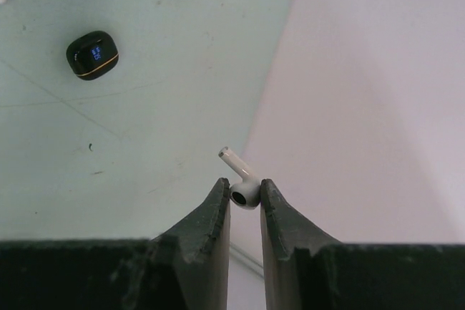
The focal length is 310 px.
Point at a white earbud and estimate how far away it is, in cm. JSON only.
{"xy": [245, 190], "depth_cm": 13.7}
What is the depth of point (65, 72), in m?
0.33
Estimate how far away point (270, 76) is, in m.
0.75
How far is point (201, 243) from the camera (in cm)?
6.6
